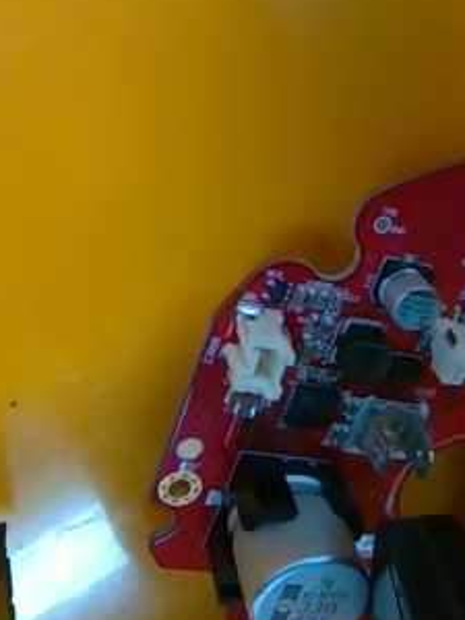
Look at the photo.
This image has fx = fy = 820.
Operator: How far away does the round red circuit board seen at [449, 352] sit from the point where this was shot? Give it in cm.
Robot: Somewhere near 10.8 centimetres.
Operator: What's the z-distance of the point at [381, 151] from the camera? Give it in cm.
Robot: It's 11.2 centimetres away.
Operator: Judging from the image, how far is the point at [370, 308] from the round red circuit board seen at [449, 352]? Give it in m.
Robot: It's about 0.011 metres.
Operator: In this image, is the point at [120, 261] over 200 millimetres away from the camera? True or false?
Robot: false
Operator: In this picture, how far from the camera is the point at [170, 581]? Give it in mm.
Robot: It's roughly 131 millimetres from the lens.
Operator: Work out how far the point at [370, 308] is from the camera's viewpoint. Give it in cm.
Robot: The point at [370, 308] sits about 10.7 centimetres away.
